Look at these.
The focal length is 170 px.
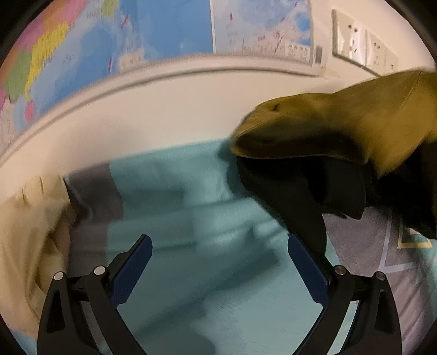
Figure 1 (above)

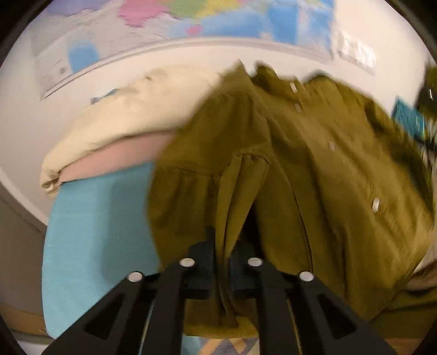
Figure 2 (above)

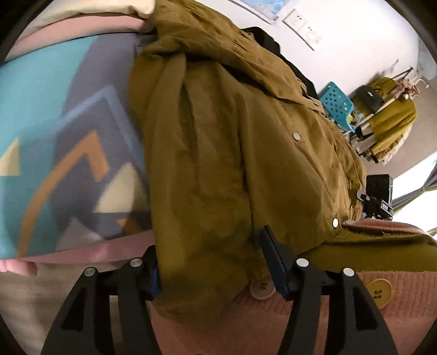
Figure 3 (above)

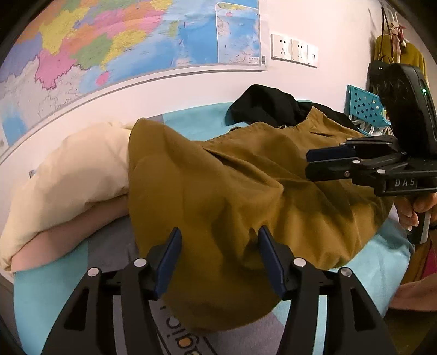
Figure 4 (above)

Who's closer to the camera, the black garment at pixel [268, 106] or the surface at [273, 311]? The surface at [273, 311] is nearer.
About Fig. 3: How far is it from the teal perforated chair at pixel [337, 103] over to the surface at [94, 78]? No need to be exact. Just about 1.14 meters.
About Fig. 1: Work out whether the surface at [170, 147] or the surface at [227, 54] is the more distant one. Probably the surface at [170, 147].
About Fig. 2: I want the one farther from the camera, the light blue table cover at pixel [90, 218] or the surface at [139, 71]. The surface at [139, 71] is further away.
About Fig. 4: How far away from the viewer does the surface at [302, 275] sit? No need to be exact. 0.06 meters, roughly.
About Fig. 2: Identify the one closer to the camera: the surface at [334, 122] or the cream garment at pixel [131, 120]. It looks like the cream garment at pixel [131, 120] is nearer.
